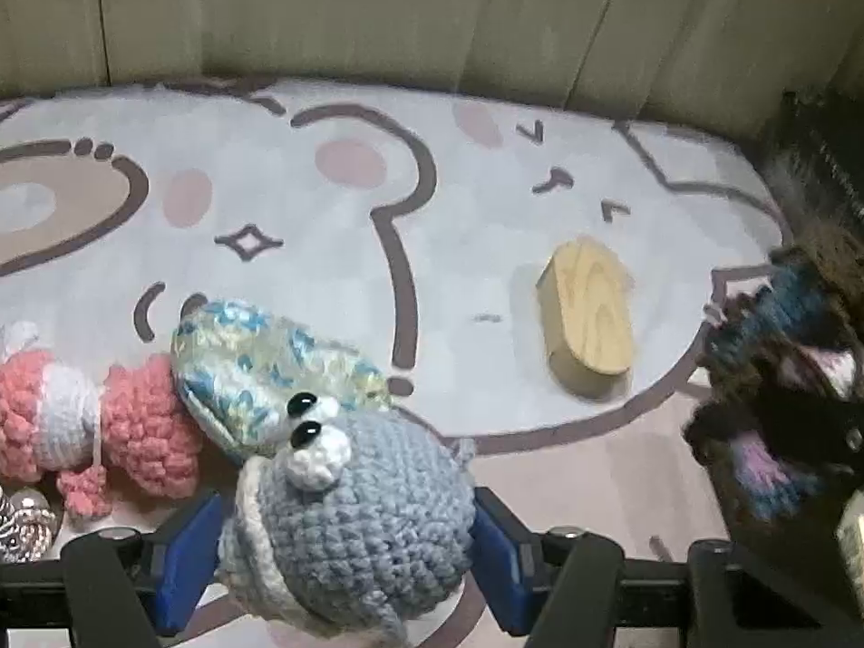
In a top-to-bottom list of what's in the photo, would the grey crochet toy at column 346, row 529 be placed ahead of the wooden oval block at column 583, row 284?
no
After exchanging the positions of the grey crochet toy at column 346, row 529 and the wooden oval block at column 583, row 284, would the camera see the wooden oval block at column 583, row 284 as the more distant of the two?
no
If this photo were rotated a quarter turn clockwise, would the wooden oval block at column 583, row 284 end up below or above the googly-eyed knitted toy at column 39, row 419?
below
If crop_x is updated from the wooden oval block at column 583, row 284's center x to the grey crochet toy at column 346, row 529's center x, does the crop move toward the left or right?
left
From the camera's angle, does the grey crochet toy at column 346, row 529 head right if it's pushed at the googly-eyed knitted toy at column 39, row 419?
no
If this photo were flipped upside down, would the googly-eyed knitted toy at column 39, row 419 appear below the wooden oval block at column 583, row 284?
no
